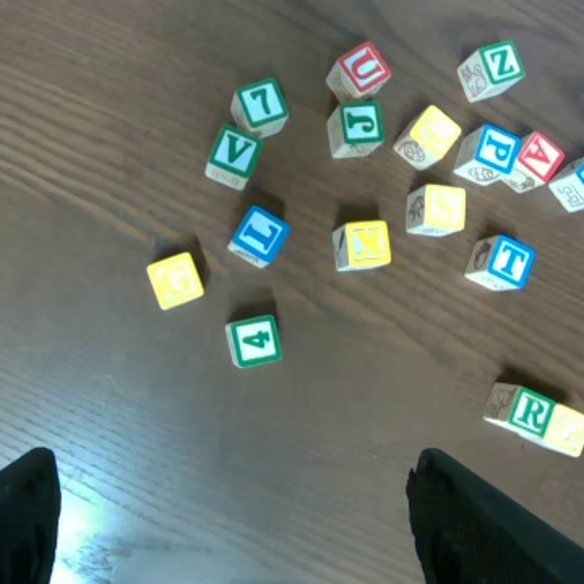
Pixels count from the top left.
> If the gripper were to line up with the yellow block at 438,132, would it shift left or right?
Right.
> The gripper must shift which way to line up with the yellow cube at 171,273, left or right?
Left.
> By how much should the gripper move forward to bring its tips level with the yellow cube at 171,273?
Roughly 9.7 inches.
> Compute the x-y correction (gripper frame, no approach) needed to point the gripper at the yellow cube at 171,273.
Left: 1.5 inches / down: 2.7 inches.
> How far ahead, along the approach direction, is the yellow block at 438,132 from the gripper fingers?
Roughly 12.5 inches.
